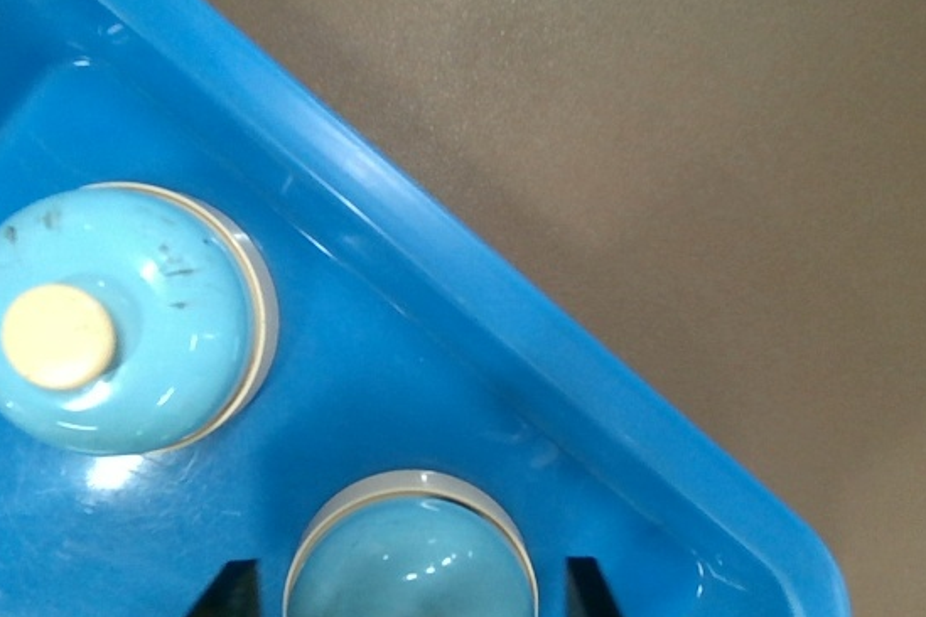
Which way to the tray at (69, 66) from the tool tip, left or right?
Left
